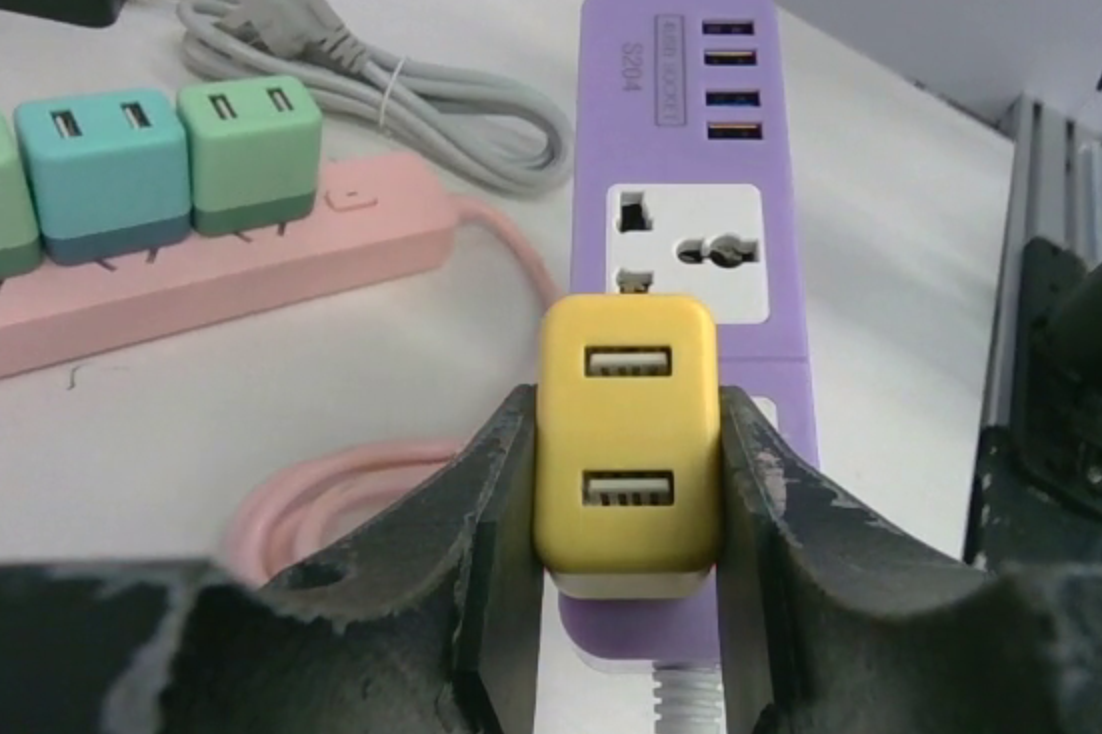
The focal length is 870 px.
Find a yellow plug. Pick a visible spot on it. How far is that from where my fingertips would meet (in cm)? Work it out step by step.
Where the fingertips would meet: pixel (632, 403), depth ≈ 14.9 cm
Yellow plug: pixel (627, 387), depth ≈ 12.1 cm
Forward = object depth − fingertip depth = 12.1 − 14.9 = -2.8 cm
Right of the fingertips ≈ 0.0 cm
Down from the fingertips ≈ -0.6 cm
Distance = √(forward² + right² + down²) = √((-2.8)² + 0.0² + (-0.6)²) = 2.9 cm
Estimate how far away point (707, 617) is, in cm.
15.0
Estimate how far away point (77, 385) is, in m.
0.269
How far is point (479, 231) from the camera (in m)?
0.373
